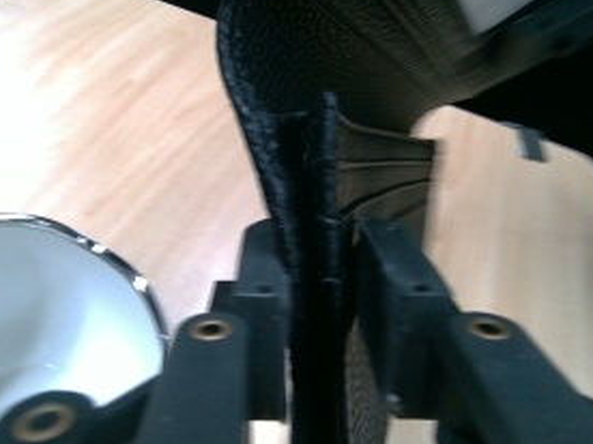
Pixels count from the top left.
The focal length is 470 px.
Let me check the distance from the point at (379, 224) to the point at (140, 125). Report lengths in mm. Around 300 mm.
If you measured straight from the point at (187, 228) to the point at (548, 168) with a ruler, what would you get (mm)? It's about 323 mm.
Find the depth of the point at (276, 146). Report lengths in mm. Somewhere near 88 mm.
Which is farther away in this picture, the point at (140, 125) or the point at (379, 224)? the point at (140, 125)
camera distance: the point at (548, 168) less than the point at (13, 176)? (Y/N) N.
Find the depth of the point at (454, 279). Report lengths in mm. Approximately 323 mm.
